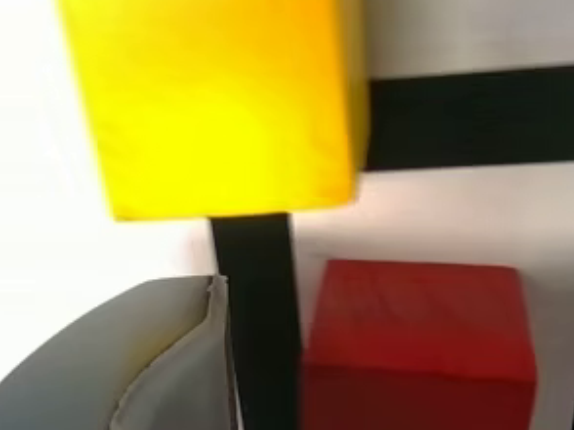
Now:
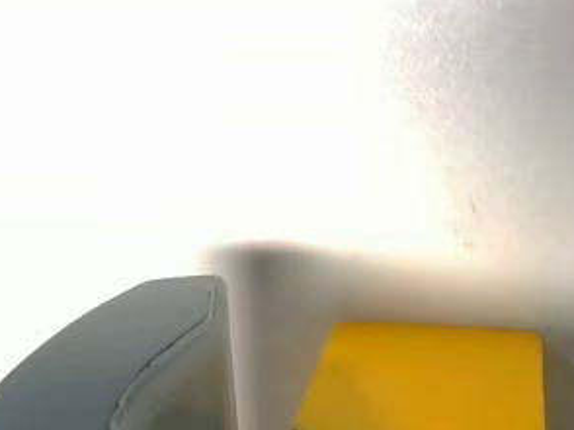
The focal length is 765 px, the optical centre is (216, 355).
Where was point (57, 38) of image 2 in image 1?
out of view
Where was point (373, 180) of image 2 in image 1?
out of view
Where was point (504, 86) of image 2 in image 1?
out of view
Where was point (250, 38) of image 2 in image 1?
out of view
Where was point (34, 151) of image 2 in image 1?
out of view
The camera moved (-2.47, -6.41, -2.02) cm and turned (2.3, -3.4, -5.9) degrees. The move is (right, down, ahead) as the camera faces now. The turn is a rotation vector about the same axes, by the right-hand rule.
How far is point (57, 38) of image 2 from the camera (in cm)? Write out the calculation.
Match in image 1: out of view, so can't triangulate
Depth by eye ≈ 14.8 cm
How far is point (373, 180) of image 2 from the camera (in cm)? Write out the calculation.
Match in image 1: out of view, so can't triangulate
Depth by eye ≈ 14.3 cm
